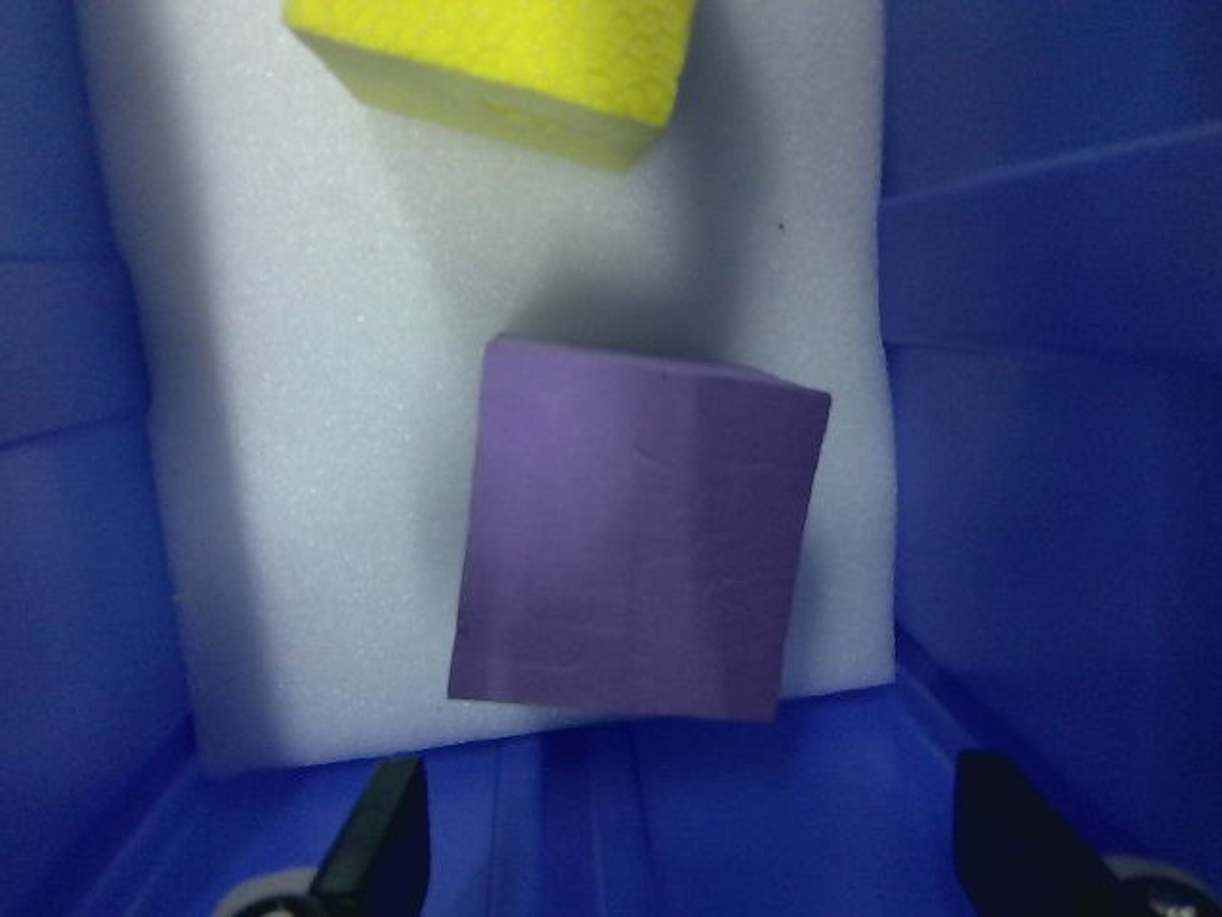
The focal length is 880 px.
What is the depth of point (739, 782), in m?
0.20
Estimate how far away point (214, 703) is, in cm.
20.8
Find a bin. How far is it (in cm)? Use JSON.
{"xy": [1051, 218], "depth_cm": 14.2}
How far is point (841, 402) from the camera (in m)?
0.21
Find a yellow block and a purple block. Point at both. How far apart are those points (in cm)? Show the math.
Yellow block: at (569, 77), depth ≈ 13.3 cm
Purple block: at (642, 495), depth ≈ 14.3 cm
Difference across the image ≈ 6.4 cm
Depth difference = 14.3 - 13.3 = 1.0 cm
Straight-line distance = sqrt(difference across the image^2 + depth difference^2) = sqrt(6.4^2 + 1.0^2) = 6.5 cm
